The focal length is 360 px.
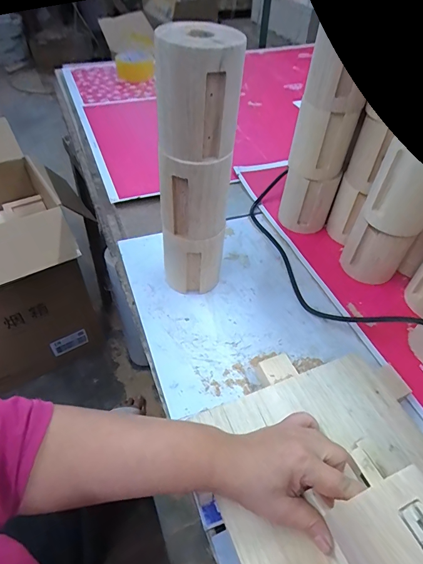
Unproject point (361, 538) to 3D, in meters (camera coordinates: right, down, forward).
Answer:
(0.099, 0.169, 0.239)

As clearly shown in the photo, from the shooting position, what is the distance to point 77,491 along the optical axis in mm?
265

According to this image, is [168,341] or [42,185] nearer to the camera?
[168,341]

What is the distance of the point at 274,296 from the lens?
51.4 centimetres

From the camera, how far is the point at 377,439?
1.162 feet

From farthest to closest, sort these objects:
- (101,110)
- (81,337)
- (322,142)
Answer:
(81,337) → (101,110) → (322,142)

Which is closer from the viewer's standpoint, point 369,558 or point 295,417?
point 369,558

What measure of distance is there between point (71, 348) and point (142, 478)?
3.135 ft

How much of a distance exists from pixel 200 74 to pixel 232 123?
64 mm

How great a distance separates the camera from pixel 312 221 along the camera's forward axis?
59.3cm

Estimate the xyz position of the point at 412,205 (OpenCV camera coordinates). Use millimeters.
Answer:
(241, -92, 435)

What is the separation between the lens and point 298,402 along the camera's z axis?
0.377 metres

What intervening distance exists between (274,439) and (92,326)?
0.938 metres

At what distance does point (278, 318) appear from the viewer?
48.7 cm

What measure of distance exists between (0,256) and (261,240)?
0.522 metres

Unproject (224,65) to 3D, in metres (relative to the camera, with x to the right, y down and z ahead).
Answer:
(0.011, -0.185, 0.310)

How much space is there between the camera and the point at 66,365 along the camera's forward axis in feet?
3.829

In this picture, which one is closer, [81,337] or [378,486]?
[378,486]

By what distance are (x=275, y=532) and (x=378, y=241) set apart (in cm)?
36.6

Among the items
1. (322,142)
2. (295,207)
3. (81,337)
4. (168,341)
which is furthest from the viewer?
(81,337)

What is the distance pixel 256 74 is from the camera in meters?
1.173

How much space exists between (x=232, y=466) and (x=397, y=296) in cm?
37.0

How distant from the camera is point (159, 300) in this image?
0.500m
